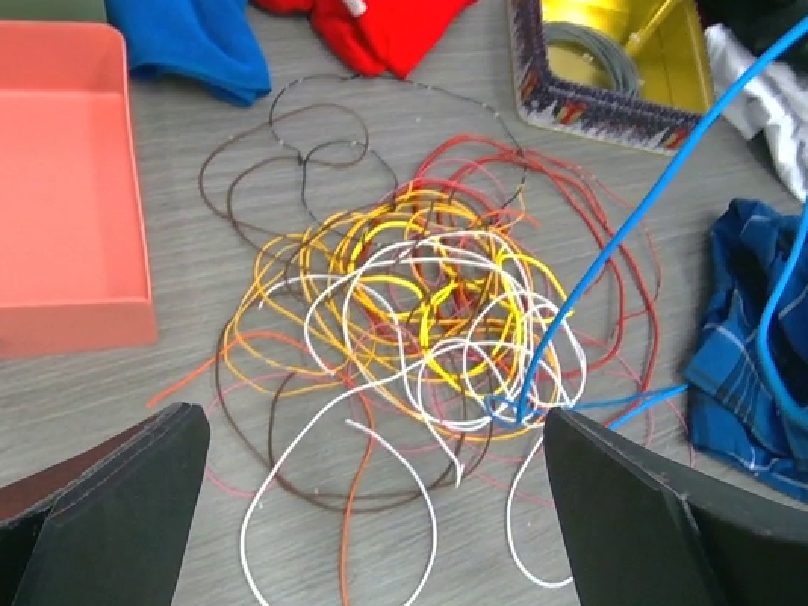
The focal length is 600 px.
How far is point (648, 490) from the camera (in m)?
0.095
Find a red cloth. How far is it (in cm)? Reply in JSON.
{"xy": [382, 30], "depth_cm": 47.7}
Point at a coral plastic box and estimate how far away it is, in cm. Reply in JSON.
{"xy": [26, 254], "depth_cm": 36.5}
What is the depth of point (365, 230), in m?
0.430
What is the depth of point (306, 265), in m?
0.410
